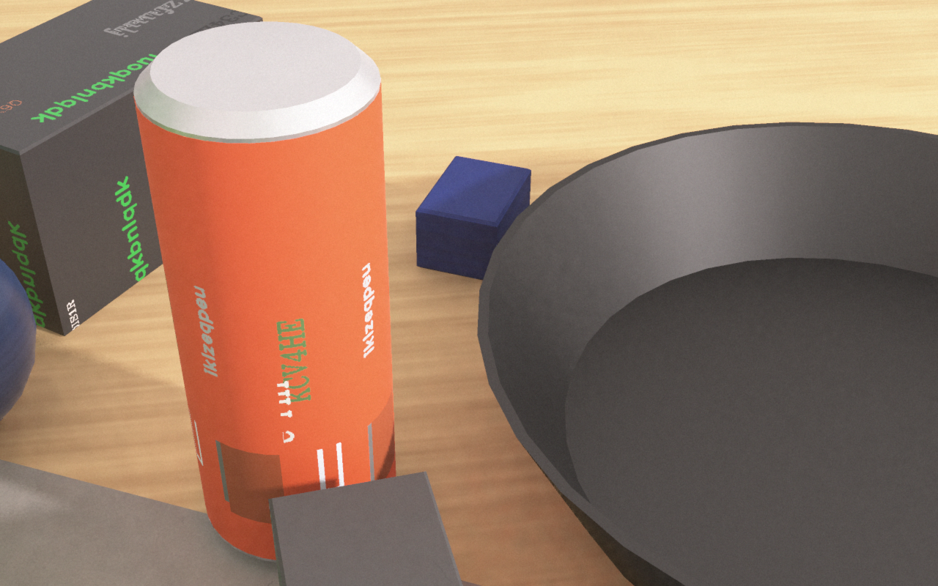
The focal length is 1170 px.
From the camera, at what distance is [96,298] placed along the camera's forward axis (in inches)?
15.71

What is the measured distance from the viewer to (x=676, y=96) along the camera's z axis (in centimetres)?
54.0

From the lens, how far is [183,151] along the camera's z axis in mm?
239

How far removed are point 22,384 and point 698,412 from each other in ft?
0.656

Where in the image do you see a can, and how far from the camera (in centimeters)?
(273, 261), 25.1 centimeters

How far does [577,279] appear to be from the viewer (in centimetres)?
38.5

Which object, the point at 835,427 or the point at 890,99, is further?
the point at 890,99

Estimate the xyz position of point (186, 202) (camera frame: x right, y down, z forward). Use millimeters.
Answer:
(-60, -19, 247)

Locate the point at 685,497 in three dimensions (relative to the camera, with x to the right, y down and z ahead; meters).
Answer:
(0.061, 0.057, 0.328)

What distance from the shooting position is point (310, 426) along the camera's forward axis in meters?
0.281

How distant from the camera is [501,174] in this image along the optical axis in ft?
1.412

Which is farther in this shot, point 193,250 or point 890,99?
point 890,99

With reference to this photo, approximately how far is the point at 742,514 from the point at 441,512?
0.084m

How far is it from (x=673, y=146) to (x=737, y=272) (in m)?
0.051

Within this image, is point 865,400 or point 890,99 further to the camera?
point 890,99

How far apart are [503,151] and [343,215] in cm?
25.0

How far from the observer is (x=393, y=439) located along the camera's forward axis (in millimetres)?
317

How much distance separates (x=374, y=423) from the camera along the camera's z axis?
0.972 feet
